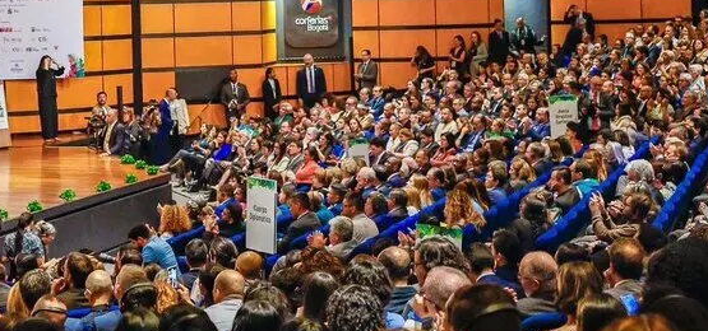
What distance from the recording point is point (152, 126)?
18.8m

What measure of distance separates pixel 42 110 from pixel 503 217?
10658mm

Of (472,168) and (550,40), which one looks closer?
(472,168)

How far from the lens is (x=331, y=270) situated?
20.8 feet

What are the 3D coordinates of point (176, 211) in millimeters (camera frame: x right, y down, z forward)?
(-1273, 334, 10954)

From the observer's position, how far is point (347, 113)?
17.7m

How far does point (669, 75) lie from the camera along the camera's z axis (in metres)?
15.6

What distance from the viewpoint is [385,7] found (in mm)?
22447

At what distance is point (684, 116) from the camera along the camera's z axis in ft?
43.5

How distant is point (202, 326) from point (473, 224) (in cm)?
526

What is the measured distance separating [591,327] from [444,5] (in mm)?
18923

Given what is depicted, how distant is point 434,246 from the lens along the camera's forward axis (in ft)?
22.2

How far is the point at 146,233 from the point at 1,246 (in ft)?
7.86

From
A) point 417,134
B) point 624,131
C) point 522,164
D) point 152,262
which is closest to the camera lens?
point 152,262

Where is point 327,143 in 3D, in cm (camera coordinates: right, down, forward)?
(-29, -24, 1625)

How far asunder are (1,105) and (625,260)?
14.3 m

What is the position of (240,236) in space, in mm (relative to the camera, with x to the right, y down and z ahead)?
(-833, 519, 11210)

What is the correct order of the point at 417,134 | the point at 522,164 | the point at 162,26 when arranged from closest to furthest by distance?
the point at 522,164 → the point at 417,134 → the point at 162,26

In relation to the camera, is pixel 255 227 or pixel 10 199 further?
pixel 10 199

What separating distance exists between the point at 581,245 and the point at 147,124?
38.6 feet

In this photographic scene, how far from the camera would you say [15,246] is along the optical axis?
1111 centimetres

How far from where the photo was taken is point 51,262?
8.84 m

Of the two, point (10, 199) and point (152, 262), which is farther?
point (10, 199)
